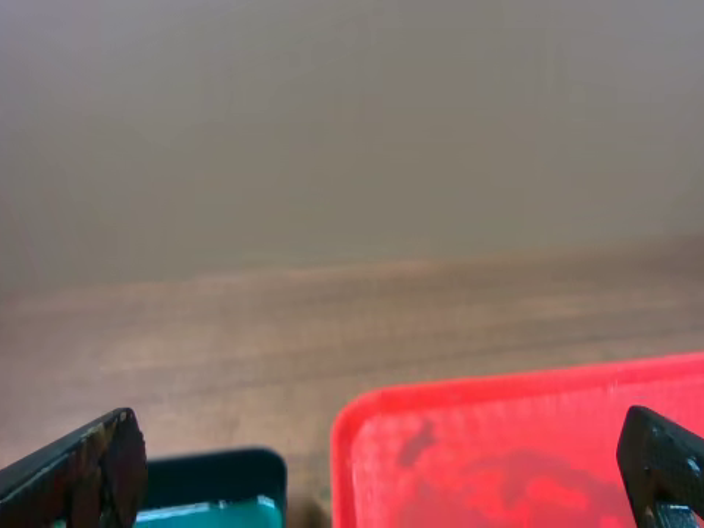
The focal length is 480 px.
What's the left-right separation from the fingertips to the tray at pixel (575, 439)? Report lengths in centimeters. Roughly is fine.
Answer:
right: 14cm
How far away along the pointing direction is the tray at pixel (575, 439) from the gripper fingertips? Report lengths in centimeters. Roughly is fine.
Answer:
18cm
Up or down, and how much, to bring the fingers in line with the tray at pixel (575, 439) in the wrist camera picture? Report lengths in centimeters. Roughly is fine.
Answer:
down: 19cm
